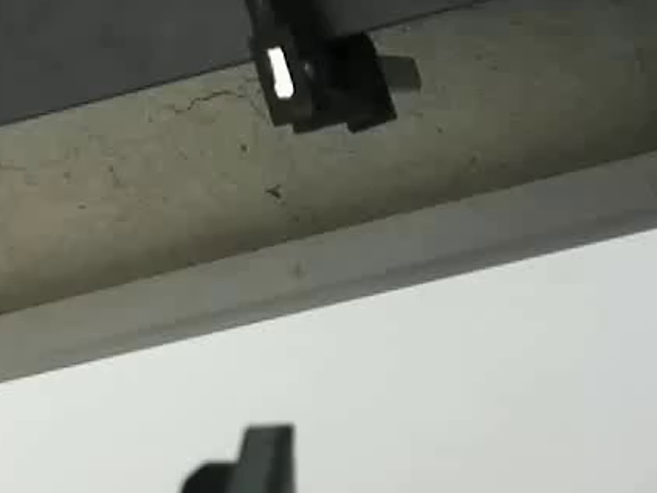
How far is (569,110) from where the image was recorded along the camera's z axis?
126.3 cm

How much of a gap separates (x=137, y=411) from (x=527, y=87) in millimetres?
839

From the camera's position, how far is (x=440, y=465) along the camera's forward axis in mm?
502

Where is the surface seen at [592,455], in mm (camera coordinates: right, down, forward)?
(115, 91, 484)

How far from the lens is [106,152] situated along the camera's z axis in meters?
1.403

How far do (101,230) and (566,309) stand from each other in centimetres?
101.9

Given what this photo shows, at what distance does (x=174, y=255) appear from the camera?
140.4 cm

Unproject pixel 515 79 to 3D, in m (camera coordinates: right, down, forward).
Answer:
(0.208, -0.183, 1.272)

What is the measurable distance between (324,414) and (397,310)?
6.0cm

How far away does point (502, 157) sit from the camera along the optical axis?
1288mm

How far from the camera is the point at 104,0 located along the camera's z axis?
0.531 m

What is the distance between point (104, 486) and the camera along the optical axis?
0.545m

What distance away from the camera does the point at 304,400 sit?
0.512 m

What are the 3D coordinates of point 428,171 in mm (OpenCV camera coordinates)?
(116, -85, 1311)

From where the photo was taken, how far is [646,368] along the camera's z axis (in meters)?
0.472

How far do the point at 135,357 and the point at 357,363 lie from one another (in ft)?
0.344

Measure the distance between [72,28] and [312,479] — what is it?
0.234 metres
